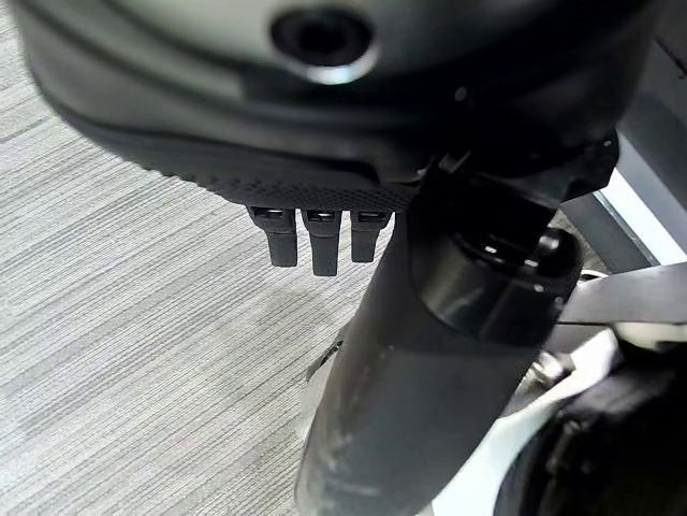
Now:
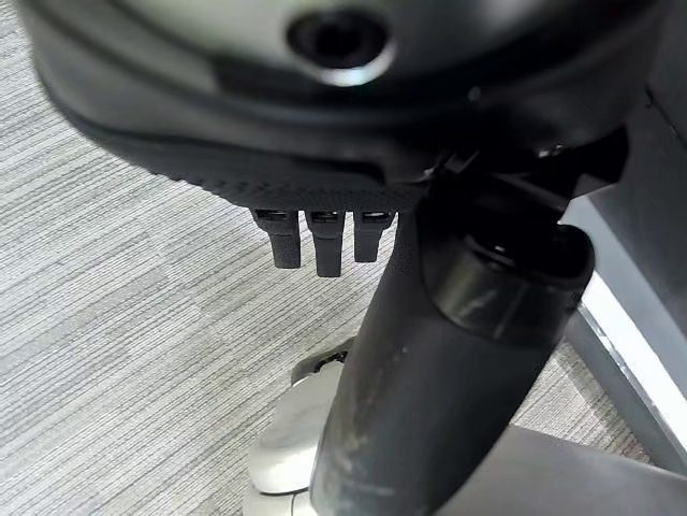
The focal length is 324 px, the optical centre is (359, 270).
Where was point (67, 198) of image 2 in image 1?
hidden
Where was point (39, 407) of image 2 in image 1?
[201, 318]
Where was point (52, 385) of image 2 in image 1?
[211, 301]
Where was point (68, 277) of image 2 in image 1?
[221, 222]
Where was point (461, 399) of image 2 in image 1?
on the gripper
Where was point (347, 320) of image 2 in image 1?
hidden
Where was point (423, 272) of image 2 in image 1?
on the gripper
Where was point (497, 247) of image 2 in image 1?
on the gripper
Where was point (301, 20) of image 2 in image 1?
on the gripper
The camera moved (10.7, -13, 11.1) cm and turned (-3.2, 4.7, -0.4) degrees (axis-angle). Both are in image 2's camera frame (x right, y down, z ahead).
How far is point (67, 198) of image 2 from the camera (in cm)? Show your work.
Match in image 1: hidden, so can't triangulate
Depth by eye ≈ 46.1 cm
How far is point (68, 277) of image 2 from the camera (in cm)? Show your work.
Match in image 1: (221, 222)
Lens distortion: small
Corrected for the turn = (221, 222) rotated by (3.2, -4.7, 0.4) degrees = (187, 200)
Disparity in x = 187 − 68 = 119 px
Pixels from centre = 187 − 359 = -172 px
Depth = (focal length × move right − pixels from centre × move ahead) ÷ disparity = (324 × 10.7 − (-172) × 11.1) ÷ 119 = (3466.8 − (-1909.2)) ÷ 119 = 5376 ÷ 119 = 45.2 cm
